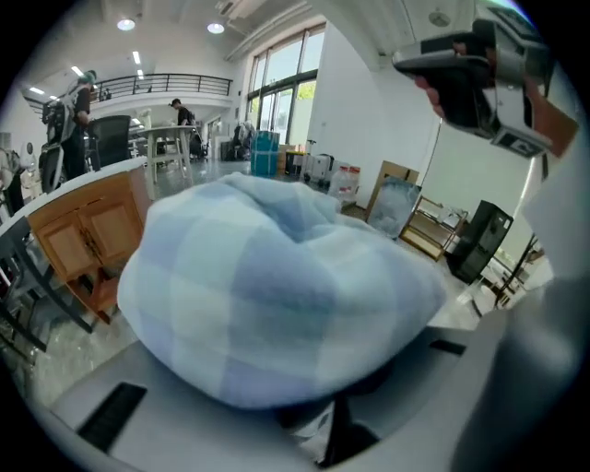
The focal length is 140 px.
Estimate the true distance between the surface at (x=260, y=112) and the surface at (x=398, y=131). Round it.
Just about 4.7 meters.
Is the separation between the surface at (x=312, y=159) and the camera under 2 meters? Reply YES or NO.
NO
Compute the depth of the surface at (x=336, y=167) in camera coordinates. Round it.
Close to 2.3 meters.
